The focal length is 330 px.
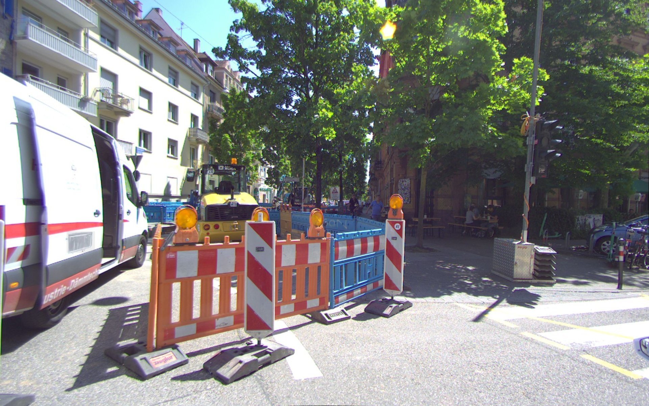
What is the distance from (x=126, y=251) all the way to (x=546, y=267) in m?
8.31

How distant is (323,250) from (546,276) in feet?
17.6

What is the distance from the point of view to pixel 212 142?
1318 inches

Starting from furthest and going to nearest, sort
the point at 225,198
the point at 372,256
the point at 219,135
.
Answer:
the point at 219,135, the point at 225,198, the point at 372,256

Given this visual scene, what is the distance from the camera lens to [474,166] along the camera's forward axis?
15197 mm

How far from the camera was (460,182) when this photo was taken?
17809 millimetres

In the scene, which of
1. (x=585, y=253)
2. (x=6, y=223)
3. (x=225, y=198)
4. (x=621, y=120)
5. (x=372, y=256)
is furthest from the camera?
(x=621, y=120)

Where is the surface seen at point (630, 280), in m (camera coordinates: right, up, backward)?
(6.58, -1.57, -7.21)

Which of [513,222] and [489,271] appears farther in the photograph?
[513,222]

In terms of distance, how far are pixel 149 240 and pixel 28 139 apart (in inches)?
170

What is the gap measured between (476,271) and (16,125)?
308 inches

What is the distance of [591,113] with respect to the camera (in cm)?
1025

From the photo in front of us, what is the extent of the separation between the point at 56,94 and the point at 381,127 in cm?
735

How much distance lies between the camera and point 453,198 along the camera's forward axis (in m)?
18.1

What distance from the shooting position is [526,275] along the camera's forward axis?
694 centimetres

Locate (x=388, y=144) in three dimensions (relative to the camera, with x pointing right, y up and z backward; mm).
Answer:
(2070, 1962, -11154)

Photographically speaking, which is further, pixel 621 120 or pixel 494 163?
pixel 494 163

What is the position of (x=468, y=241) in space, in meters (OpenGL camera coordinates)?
(5.15, -1.27, -12.14)

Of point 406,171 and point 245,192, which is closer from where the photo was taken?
point 245,192

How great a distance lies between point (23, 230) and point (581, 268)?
10372 millimetres

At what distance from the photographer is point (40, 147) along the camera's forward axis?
297 cm

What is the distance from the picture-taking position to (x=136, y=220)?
611 centimetres

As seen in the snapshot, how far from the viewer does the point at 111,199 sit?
438cm
